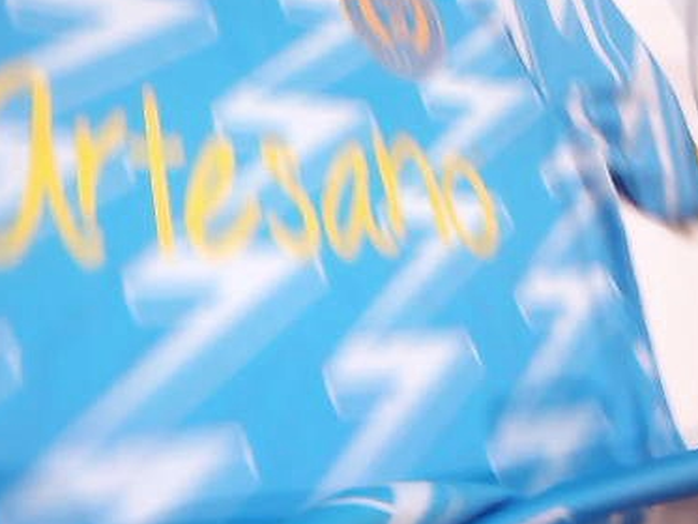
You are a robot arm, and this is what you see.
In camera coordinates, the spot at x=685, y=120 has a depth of 633 mm.
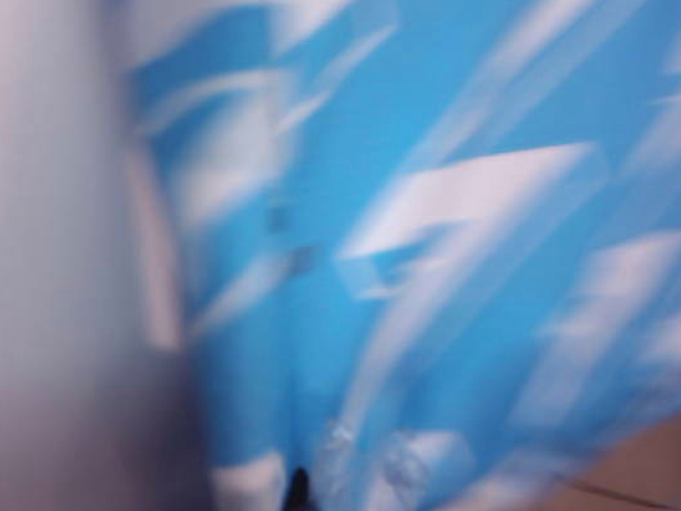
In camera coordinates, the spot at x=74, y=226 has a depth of 100 mm.
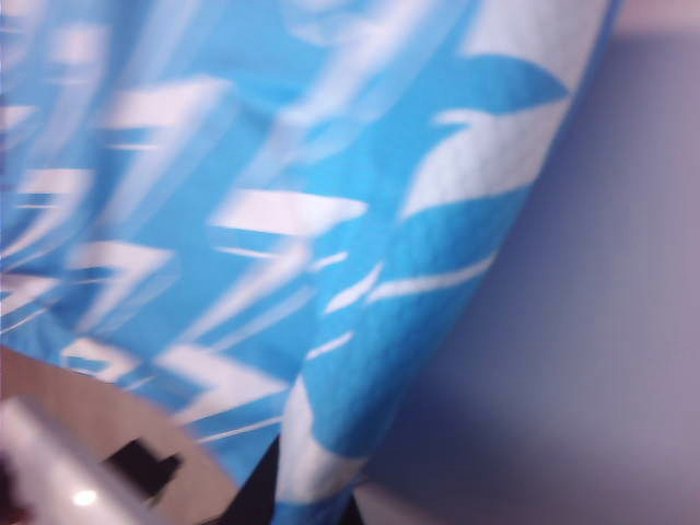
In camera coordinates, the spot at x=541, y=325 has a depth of 123 mm.
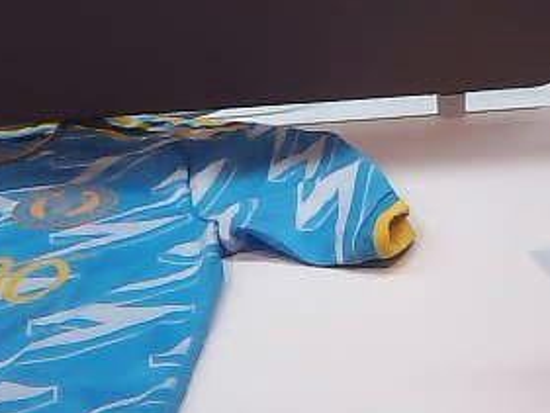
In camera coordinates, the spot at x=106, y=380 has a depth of 441 mm.
